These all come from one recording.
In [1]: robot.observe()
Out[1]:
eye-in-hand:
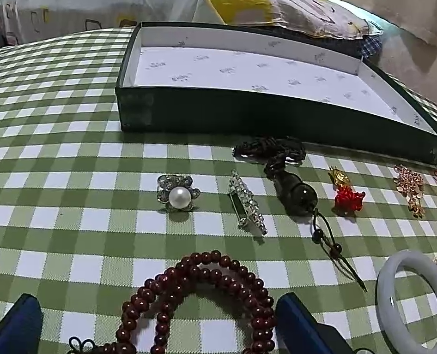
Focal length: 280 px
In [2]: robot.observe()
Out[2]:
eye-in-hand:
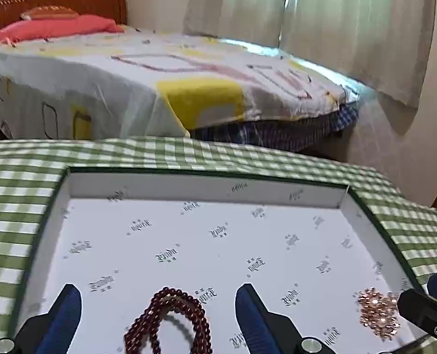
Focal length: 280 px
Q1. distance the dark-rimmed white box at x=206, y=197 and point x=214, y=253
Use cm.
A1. 7.4 cm

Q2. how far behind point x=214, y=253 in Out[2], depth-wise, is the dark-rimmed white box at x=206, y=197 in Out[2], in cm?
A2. 5.9 cm

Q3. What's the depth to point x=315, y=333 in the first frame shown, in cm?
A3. 8.2 cm

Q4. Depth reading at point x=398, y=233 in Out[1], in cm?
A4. 16.4 cm

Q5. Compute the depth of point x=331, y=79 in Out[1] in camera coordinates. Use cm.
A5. 34.7 cm

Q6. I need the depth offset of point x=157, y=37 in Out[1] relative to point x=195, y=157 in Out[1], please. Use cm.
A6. 15.0 cm

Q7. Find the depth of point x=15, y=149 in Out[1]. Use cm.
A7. 16.4 cm

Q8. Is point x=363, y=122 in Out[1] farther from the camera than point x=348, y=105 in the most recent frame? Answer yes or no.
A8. no

